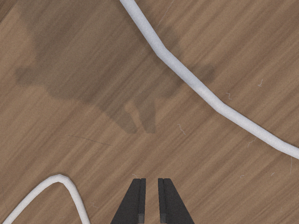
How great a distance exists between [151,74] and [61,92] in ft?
0.188

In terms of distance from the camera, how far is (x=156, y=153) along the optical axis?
143 mm

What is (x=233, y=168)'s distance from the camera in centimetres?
14.5

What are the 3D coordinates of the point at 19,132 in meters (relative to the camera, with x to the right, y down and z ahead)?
(-0.085, 0.014, 0.139)

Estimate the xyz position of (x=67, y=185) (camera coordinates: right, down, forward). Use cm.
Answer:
(-5.5, 4.9, 14.2)

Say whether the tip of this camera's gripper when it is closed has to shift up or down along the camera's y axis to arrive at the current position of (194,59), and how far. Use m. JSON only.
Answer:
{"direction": "up", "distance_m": 0.066}

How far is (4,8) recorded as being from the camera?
744mm

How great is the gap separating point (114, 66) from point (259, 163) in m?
0.116

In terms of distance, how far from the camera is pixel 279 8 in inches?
4.86

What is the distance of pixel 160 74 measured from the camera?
131mm

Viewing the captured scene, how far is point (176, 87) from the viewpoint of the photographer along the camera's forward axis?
133mm

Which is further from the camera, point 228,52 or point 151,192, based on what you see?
point 151,192

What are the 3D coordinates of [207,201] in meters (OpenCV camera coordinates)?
(0.041, 0.064, 0.151)

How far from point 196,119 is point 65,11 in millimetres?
102

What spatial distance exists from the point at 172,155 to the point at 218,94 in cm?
5.0

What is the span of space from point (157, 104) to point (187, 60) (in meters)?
0.033

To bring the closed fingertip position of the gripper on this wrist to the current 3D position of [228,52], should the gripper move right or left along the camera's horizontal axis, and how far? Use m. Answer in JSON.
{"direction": "right", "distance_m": 0.047}

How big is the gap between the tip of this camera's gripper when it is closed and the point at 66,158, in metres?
0.069

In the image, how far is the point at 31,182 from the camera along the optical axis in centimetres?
14.7

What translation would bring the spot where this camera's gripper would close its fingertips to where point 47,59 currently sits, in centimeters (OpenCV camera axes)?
(-6.3, -6.6, 2.5)

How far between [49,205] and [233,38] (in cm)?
16.6

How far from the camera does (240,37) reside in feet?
0.416

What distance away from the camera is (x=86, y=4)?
12.3 cm
